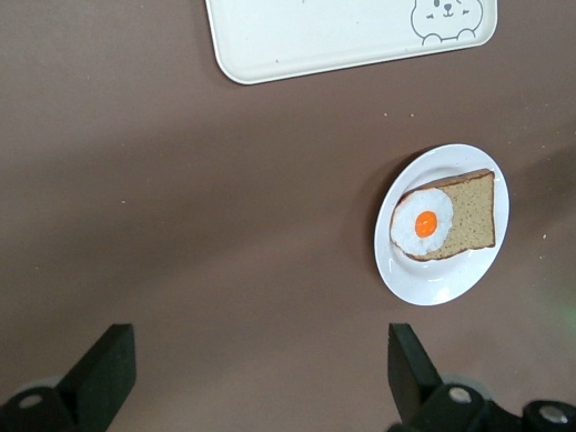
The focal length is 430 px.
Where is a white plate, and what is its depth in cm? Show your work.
Pixel: (437, 281)
Opposite edges: (404, 300), (479, 150)
Apparent size = sqrt((479 - 404)**2 + (300 - 150)**2) = 168 px
Physical size ~ 22.3 cm
Depth = focal length * physical size / apparent size = 430 * 22.3 / 168 = 57.1 cm
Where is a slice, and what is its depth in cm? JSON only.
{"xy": [470, 192], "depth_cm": 57.0}
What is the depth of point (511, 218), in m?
0.663
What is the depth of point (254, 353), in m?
0.530
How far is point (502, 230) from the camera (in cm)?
61.5
